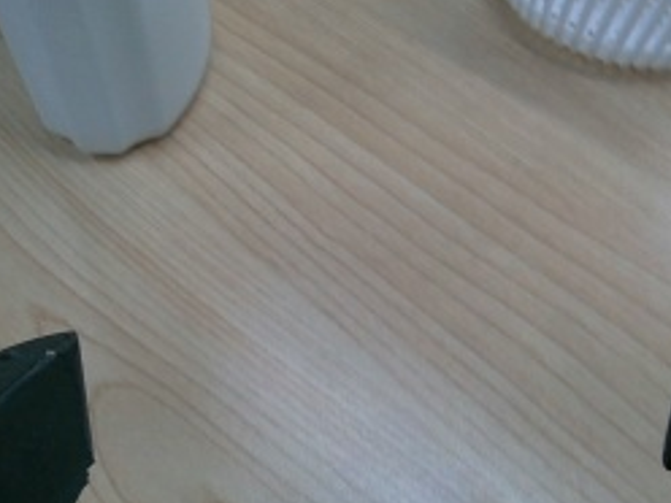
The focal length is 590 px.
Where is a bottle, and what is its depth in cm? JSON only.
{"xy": [106, 60], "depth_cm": 16.1}
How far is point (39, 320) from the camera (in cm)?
15.7
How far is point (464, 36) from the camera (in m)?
0.227
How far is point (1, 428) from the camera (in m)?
0.064
